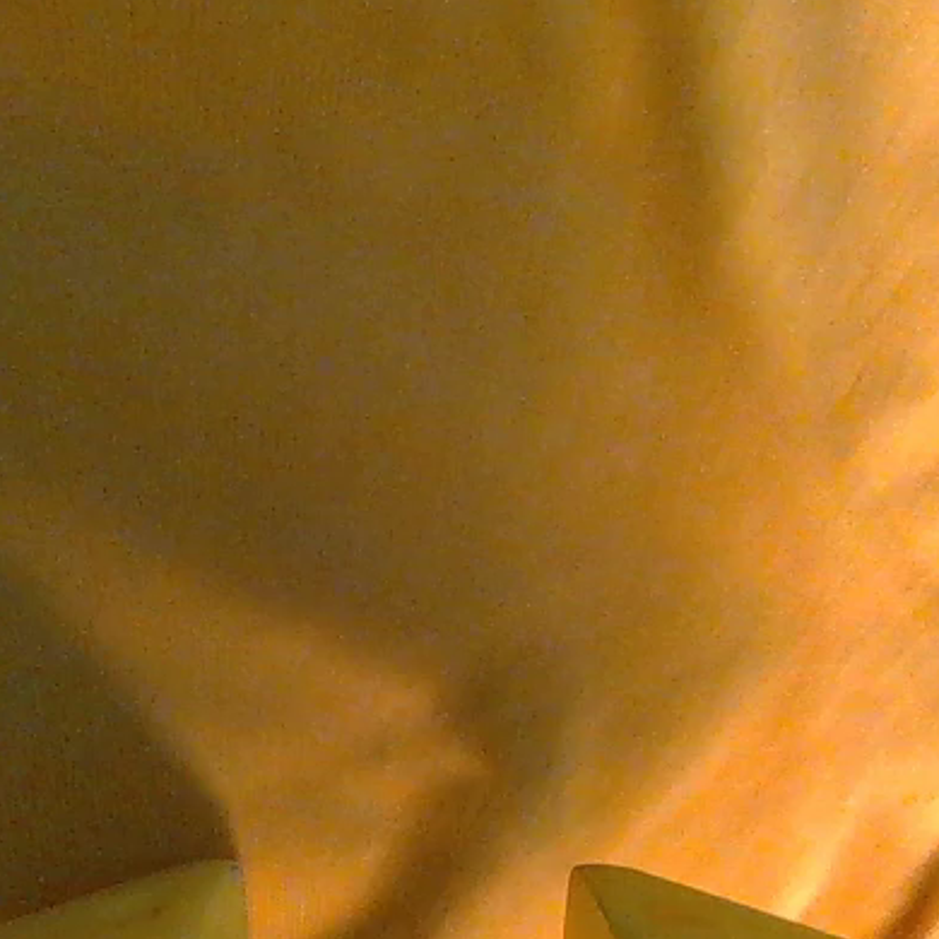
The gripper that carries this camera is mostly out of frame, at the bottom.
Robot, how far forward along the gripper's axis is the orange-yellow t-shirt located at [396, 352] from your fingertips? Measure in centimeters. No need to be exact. The orange-yellow t-shirt located at [396, 352]: 1 cm.
